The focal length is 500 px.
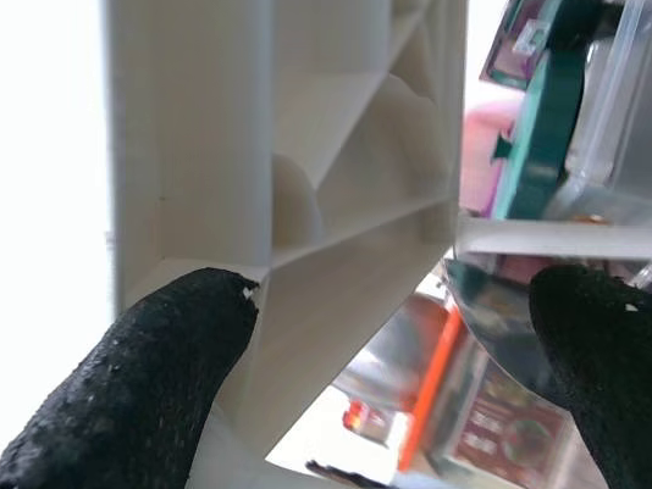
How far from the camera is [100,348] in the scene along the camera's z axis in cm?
6.8

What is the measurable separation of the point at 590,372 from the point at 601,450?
0.01 m

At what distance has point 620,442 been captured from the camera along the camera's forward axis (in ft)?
0.23

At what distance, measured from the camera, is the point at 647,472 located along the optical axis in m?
0.07

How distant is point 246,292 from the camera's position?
0.312ft

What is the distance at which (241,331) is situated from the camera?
9.0cm

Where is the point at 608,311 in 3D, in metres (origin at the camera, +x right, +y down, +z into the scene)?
(0.046, 0.011, 0.080)

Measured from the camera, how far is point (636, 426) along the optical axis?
0.07 meters

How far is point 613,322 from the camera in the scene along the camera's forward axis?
3.05 inches

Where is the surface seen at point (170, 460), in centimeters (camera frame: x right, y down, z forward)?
(-2.2, 3.1, 7.2)

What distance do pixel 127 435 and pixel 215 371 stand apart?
1.9cm

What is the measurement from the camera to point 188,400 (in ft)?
0.23

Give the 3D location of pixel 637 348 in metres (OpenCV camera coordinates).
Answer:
(0.045, 0.015, 0.071)

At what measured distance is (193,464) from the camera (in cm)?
8.3

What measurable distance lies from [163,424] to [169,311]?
17 mm
